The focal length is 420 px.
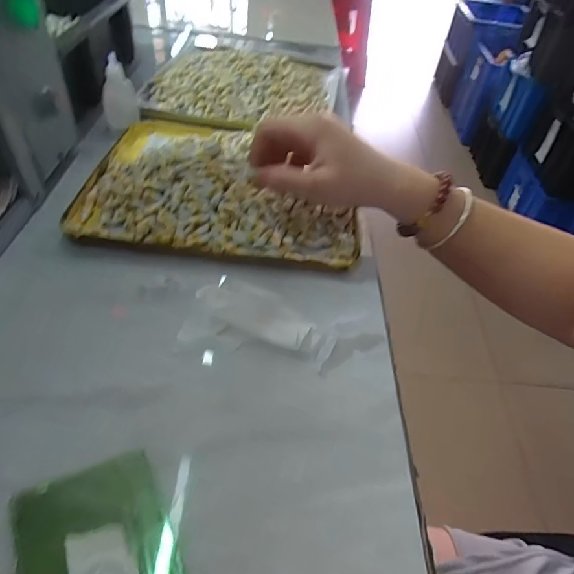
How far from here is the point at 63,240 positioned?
335 mm

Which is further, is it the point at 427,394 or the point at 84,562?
the point at 427,394

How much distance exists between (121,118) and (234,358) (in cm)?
34.7

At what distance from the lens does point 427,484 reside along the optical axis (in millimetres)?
1221

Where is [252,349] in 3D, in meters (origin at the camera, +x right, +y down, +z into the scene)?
(-0.023, 0.042, 0.278)

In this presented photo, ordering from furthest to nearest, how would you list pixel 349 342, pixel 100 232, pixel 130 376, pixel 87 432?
pixel 100 232 → pixel 349 342 → pixel 130 376 → pixel 87 432

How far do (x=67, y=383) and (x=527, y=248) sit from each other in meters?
0.352

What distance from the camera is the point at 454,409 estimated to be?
1.254 metres

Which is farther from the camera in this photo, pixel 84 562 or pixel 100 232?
pixel 100 232

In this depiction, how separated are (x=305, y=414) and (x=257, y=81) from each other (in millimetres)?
457

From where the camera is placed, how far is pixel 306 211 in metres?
0.379

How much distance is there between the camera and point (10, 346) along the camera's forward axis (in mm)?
267

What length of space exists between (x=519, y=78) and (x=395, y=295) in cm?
109.8

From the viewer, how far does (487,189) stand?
1.855 m

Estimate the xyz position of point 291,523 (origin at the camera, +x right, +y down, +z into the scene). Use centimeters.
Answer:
(0.2, 11.9, 21.0)

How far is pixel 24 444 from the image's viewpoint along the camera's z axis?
0.738 feet

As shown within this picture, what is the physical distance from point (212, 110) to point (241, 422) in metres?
0.386

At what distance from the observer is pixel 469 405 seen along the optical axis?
124.6 cm

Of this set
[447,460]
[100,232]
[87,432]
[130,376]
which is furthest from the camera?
[447,460]

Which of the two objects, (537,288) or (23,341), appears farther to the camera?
(537,288)

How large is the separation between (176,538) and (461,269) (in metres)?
0.294

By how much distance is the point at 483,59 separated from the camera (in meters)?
2.028

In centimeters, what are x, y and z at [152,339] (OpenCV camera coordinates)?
(-9.0, 3.6, 28.0)
